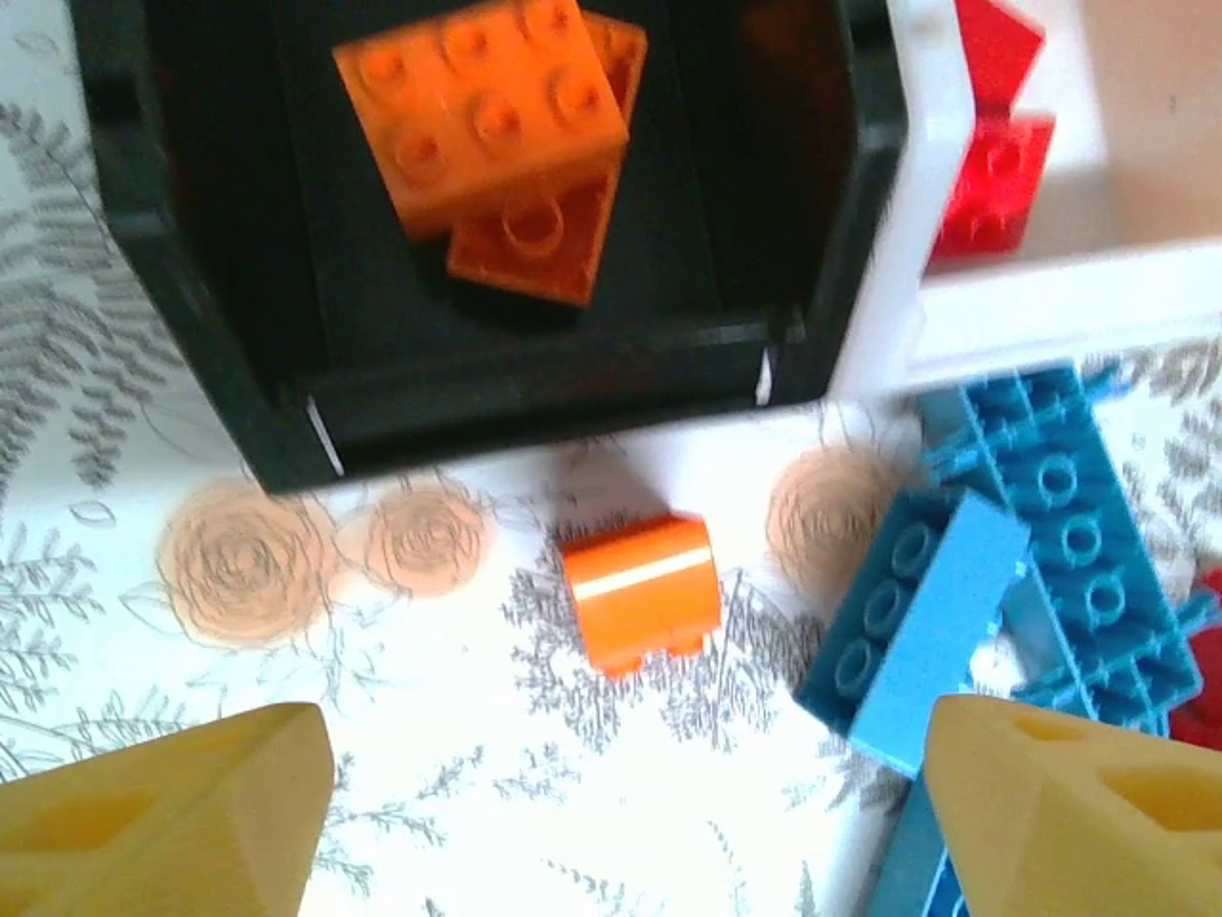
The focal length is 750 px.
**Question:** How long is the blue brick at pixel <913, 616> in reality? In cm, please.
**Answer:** 6.3

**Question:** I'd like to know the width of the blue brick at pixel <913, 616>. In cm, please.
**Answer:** 3.5

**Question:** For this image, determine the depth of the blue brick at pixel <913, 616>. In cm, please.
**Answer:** 16.6

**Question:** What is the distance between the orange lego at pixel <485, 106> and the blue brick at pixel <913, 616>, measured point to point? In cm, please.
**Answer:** 13.9

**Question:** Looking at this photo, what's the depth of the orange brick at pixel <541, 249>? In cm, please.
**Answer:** 16.2

